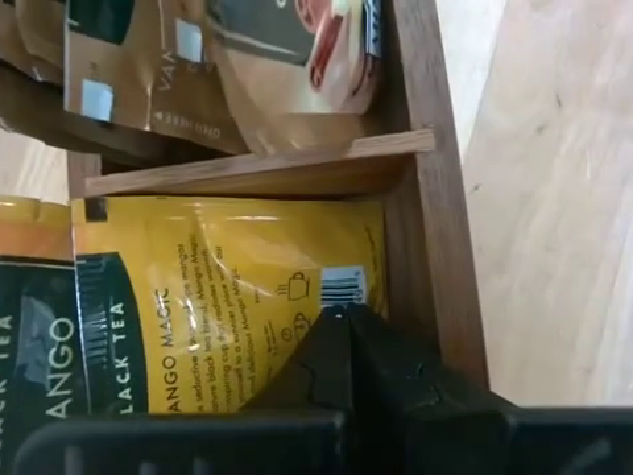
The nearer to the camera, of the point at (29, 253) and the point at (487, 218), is the point at (29, 253).
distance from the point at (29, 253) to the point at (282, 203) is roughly 6 cm
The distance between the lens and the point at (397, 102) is 10 cm.
